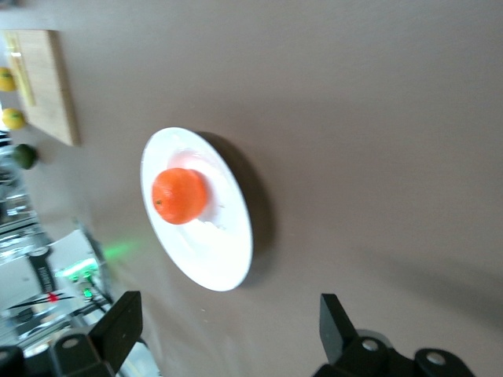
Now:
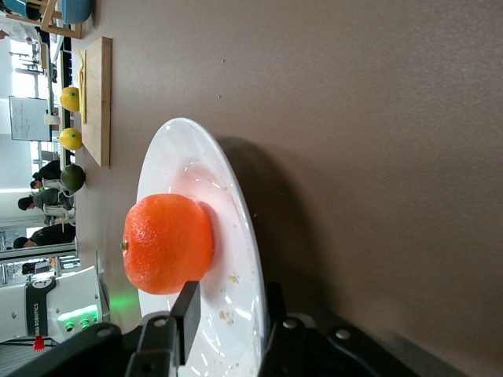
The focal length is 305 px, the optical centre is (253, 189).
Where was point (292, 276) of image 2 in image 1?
[251, 199]
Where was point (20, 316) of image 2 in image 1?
[30, 279]
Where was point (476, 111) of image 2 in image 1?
[306, 132]
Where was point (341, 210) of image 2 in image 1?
[268, 167]
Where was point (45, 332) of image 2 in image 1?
[55, 287]
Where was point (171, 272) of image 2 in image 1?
[189, 210]
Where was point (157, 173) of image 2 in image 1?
[158, 156]
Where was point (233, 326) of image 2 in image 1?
[226, 230]
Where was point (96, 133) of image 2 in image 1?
[56, 116]
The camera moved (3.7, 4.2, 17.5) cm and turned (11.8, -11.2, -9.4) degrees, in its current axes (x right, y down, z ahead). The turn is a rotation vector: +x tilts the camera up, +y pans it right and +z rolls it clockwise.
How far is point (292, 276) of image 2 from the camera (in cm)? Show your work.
Same point in image 1: (251, 199)
Lens distortion: small
Corrected for the turn = (251, 199) rotated by (-11.8, 11.2, 9.4) degrees = (305, 268)
Disparity in x = 305 − 292 = 13 px
Pixels from centre = 305 − 253 = 52 px
Depth = (focal length × move right − pixels from centre × move ahead) / disparity = (305 × 3.7 − 52 × 17.5) / 13 = (1128.5 − 910) / 13 = 218.5 / 13 = 16.8 cm
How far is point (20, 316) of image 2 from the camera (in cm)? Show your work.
Same point in image 1: (30, 279)
Lens distortion: small
Corrected for the turn = (30, 279) rotated by (-11.8, 11.2, 9.4) degrees = (84, 304)
Disparity in x = 84 − 20 = 64 px
Pixels from centre = 84 − 253 = -169 px
Depth = (focal length × move right − pixels from centre × move ahead) / disparity = (305 × 3.7 − (-169) × 17.5) / 64 = (1128.5 − (-2957.5)) / 64 = 4086 / 64 = 63.8 cm
